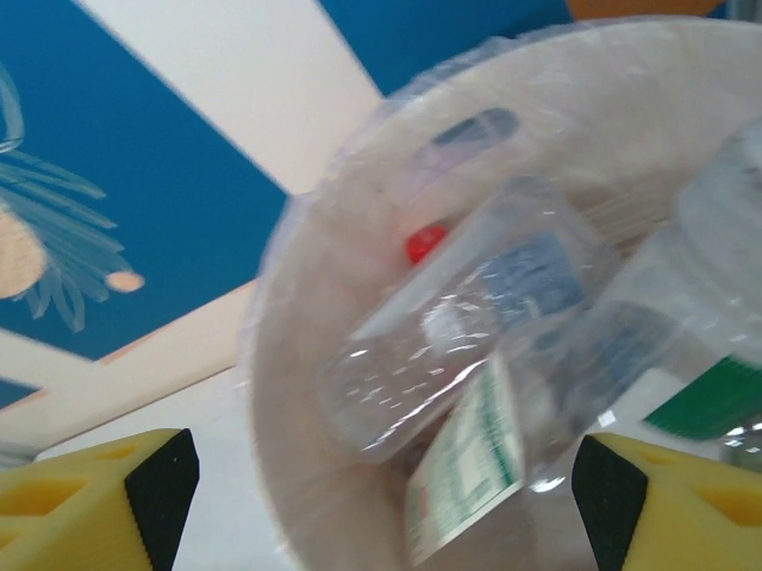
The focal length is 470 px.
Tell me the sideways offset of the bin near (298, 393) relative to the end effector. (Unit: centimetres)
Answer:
Around 4.2 centimetres left.
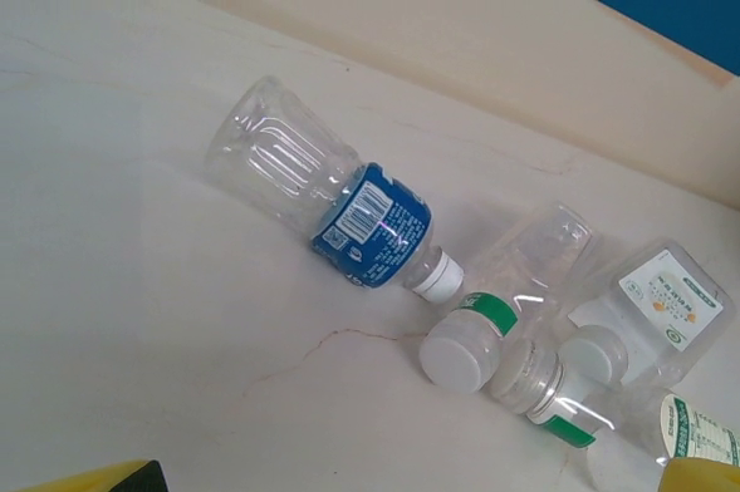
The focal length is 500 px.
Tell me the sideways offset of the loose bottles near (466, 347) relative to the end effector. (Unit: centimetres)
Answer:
Around 2.9 centimetres right.
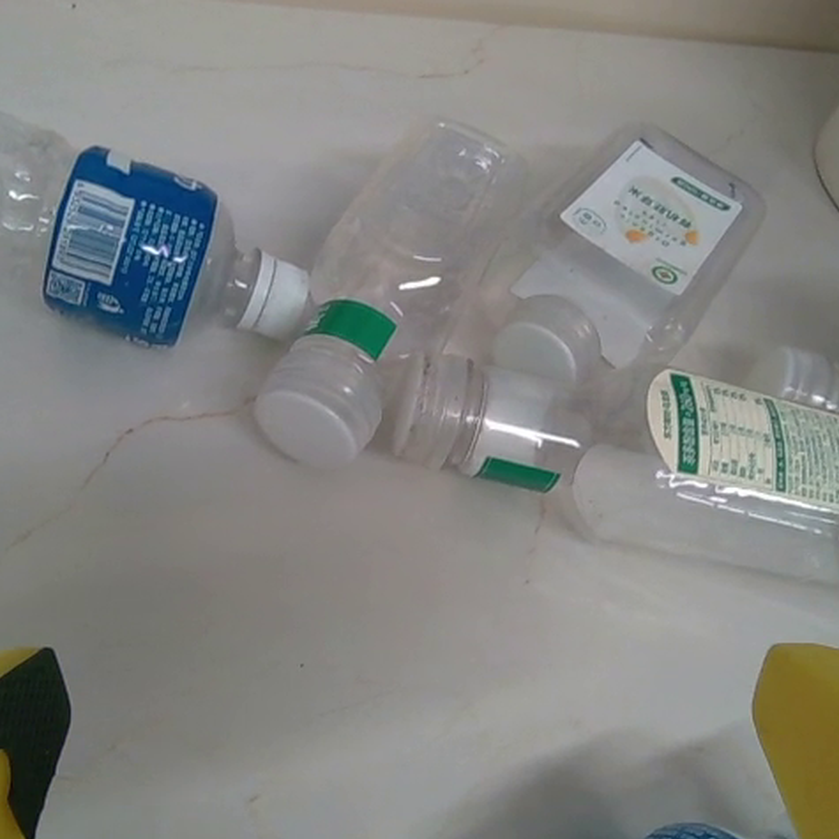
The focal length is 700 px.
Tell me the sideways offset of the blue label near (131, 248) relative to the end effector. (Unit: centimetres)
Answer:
Around 8.8 centimetres left.
